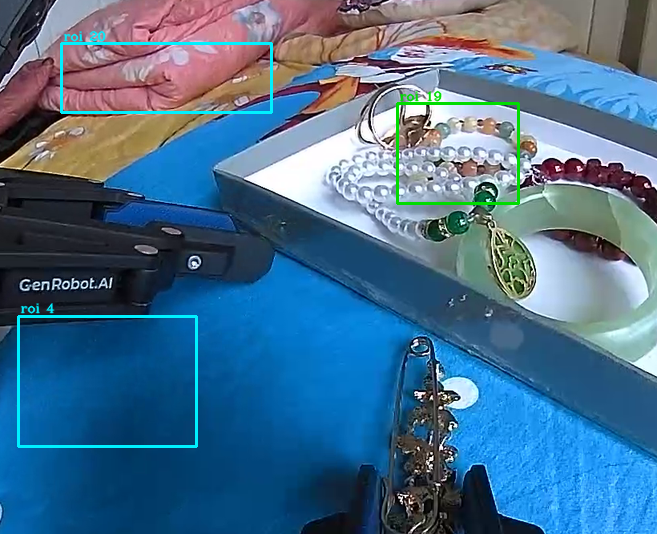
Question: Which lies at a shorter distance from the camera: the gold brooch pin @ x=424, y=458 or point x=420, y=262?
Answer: the gold brooch pin @ x=424, y=458

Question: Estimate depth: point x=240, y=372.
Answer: 6 in

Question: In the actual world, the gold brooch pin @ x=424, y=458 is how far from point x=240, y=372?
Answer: 3 in

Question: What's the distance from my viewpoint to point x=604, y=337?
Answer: 5 in

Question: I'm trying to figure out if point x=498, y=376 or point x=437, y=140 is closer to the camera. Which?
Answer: point x=498, y=376

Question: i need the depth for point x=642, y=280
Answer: 6 in

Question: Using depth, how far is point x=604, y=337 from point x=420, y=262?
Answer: 2 in

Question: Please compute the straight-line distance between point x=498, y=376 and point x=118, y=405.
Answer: 5 in

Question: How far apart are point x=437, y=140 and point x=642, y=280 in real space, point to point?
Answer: 5 in

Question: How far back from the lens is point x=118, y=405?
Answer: 6 in

